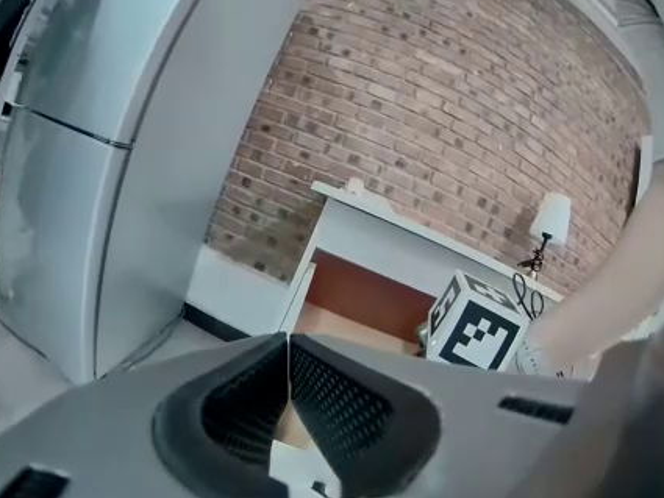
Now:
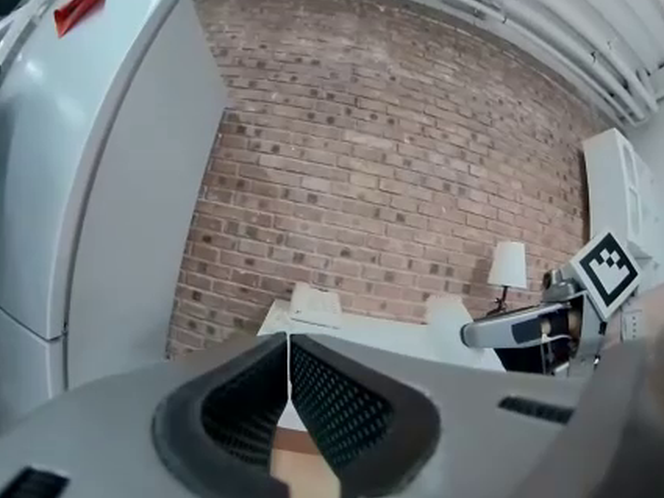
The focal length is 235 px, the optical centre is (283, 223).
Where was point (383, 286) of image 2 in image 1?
[430, 205]
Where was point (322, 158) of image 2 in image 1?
[391, 69]
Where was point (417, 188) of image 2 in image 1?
[479, 119]
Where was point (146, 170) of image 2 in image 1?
[232, 29]
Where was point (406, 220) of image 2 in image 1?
[464, 147]
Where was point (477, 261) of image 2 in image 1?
[522, 208]
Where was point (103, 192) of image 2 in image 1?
[197, 28]
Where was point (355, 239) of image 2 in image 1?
[411, 152]
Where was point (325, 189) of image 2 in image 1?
[391, 99]
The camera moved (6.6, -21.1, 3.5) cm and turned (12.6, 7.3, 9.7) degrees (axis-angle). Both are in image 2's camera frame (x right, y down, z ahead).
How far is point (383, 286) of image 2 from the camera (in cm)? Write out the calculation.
In image 1: (430, 205)
Lens distortion: too large to triangulate
Estimated depth ~ 85.6 cm
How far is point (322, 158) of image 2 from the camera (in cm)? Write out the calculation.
In image 1: (391, 69)
Lens distortion: too large to triangulate
Estimated depth ~ 91.6 cm
